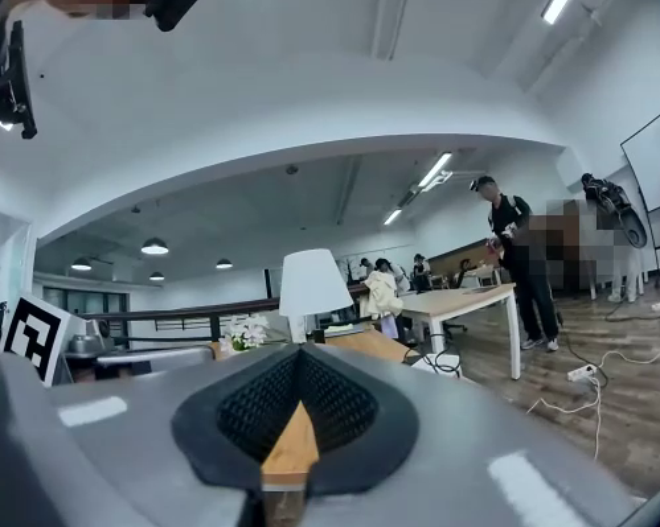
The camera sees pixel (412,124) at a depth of 1510 mm.
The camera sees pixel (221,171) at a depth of 1423 mm.
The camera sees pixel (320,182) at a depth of 4149 mm.
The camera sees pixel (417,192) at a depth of 4255 mm.
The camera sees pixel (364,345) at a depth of 772 mm.
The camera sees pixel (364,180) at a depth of 4362 mm.
